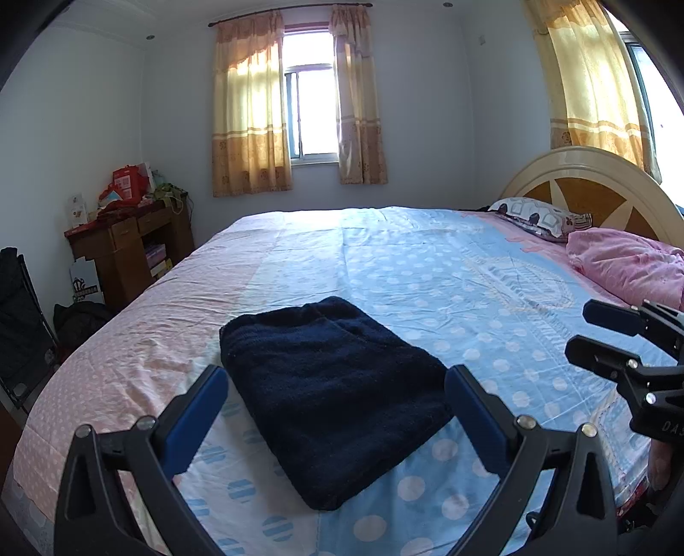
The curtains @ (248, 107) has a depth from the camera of 178.0 cm.
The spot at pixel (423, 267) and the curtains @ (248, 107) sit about 216.7 cm from each other.
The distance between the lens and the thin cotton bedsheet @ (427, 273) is 58.7 cm.
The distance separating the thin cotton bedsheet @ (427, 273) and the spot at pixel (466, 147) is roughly 211.9 cm.
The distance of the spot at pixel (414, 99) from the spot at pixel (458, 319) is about 227.9 cm.
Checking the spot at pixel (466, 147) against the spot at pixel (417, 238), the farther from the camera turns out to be the spot at pixel (466, 147).
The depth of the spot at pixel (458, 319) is 40.9 cm.
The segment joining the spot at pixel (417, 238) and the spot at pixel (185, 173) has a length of 230.1 cm.
